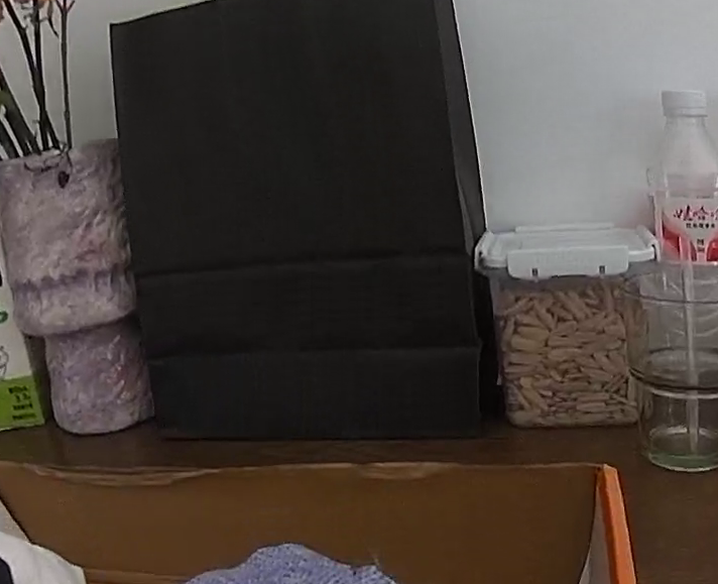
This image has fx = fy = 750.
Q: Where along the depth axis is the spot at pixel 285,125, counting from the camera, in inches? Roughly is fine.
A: 20 in
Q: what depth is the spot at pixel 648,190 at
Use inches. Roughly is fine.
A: 20 in
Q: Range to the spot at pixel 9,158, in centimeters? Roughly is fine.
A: 55 cm
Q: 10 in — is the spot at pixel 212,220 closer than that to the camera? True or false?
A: false
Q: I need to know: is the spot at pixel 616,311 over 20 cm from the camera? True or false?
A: true
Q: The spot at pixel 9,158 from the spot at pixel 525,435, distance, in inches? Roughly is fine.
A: 18 in
